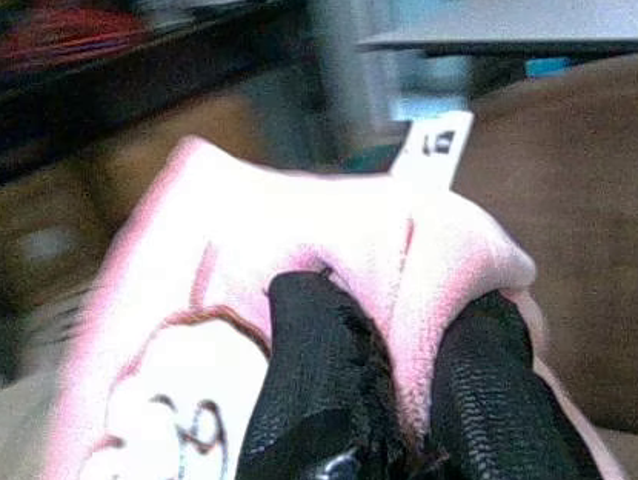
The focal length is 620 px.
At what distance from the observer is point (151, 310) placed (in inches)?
5.75

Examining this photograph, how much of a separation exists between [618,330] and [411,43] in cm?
53.7

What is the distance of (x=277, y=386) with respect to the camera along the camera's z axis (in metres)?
0.07

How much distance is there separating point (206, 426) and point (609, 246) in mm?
580

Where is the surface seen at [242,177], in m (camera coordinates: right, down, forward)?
(-0.018, -0.014, 0.146)

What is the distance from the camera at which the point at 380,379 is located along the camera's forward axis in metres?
0.07

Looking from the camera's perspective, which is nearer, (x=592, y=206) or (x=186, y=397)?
(x=186, y=397)

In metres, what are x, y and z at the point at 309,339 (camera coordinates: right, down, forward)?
(-0.001, 0.012, 0.072)

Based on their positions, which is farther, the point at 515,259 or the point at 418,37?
the point at 418,37

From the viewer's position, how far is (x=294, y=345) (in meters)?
0.07

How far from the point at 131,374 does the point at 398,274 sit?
3.37 inches

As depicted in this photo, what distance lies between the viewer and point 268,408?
67 mm

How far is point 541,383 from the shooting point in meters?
0.07

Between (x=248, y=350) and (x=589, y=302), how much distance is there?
0.59 metres

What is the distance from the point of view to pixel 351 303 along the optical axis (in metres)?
0.08

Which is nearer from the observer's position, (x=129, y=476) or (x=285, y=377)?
(x=285, y=377)

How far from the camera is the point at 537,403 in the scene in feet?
0.21

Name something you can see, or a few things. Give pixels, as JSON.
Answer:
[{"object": "small white tag", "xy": [435, 150]}]
